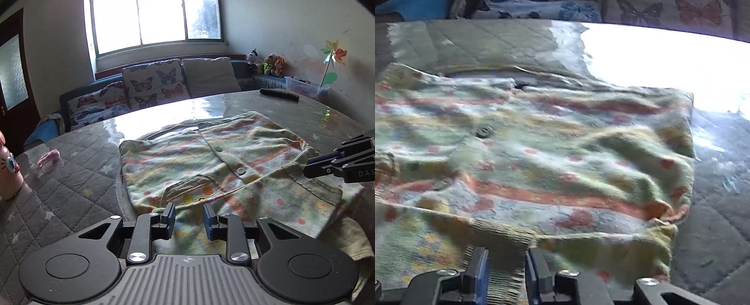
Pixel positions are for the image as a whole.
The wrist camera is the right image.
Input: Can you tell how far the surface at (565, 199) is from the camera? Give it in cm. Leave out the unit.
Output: 23.2
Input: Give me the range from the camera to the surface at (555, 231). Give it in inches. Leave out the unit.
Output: 8.3
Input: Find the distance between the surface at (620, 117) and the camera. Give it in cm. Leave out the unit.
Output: 31.6
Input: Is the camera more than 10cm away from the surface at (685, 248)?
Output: yes
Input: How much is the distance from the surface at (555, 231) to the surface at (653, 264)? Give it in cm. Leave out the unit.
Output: 6.2
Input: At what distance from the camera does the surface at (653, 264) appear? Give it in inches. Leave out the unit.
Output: 6.9
